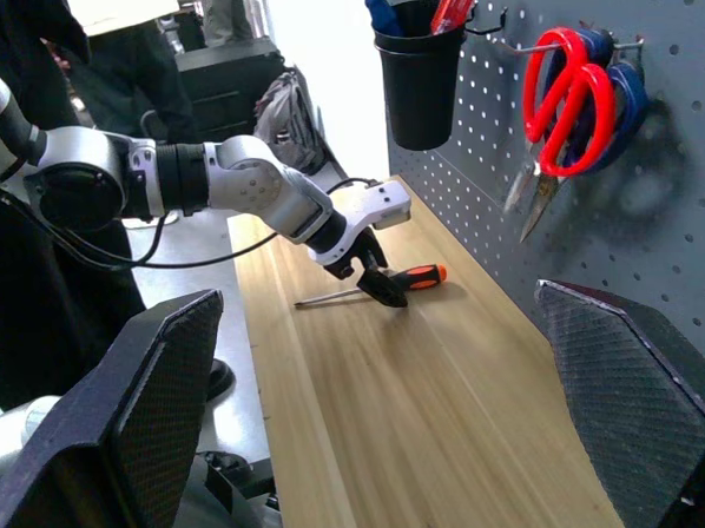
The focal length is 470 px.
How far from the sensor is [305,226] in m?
0.459

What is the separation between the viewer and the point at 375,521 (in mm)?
344

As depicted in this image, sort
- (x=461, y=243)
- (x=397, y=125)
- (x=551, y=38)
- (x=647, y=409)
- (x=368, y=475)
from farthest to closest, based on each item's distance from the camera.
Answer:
(x=461, y=243) > (x=397, y=125) > (x=368, y=475) > (x=551, y=38) > (x=647, y=409)

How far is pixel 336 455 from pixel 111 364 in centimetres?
35.7

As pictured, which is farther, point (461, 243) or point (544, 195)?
point (461, 243)

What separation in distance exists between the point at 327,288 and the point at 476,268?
0.184 m

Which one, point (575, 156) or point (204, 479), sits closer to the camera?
point (575, 156)

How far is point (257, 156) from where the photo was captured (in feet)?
1.275

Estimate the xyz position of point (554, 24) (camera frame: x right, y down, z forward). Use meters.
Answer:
(0.144, -0.172, 0.335)

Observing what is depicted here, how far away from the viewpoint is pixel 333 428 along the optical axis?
1.358ft

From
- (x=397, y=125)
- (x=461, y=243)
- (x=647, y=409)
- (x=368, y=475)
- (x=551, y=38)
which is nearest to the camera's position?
(x=647, y=409)

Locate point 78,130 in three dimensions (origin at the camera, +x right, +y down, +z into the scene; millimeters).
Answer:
(-210, -103, 348)

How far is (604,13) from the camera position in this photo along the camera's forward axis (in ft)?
0.963

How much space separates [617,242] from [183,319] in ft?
1.121

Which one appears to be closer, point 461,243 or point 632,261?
point 632,261

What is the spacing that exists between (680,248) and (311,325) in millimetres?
352

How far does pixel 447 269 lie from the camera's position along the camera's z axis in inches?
22.54

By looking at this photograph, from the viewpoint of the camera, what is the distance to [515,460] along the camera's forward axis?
1.216ft

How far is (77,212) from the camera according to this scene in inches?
13.46

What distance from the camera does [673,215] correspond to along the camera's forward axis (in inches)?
11.32

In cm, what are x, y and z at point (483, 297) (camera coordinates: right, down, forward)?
(14.8, 3.8, 52.7)

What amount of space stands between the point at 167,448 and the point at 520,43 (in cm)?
40.2
